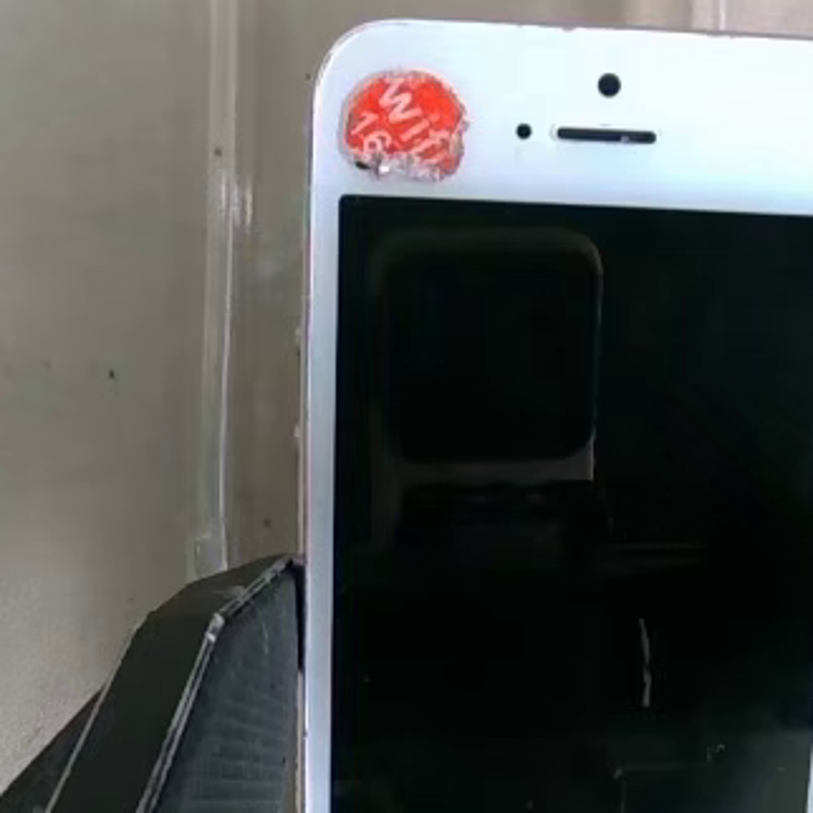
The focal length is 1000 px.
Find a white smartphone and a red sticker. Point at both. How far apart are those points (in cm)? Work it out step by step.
White smartphone: pixel (599, 243), depth ~ 9.6 cm
Red sticker: pixel (402, 117), depth ~ 9.4 cm
Difference across the image ~ 2.2 cm
Depth difference = 9.6 - 9.4 = 0.2 cm
Distance = sqrt(difference across the image**2 + depth difference**2) = sqrt(2.2**2 + 0.2**2) = 2.2 cm
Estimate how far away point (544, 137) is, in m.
0.095
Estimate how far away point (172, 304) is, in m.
0.115
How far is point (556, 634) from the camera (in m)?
0.097
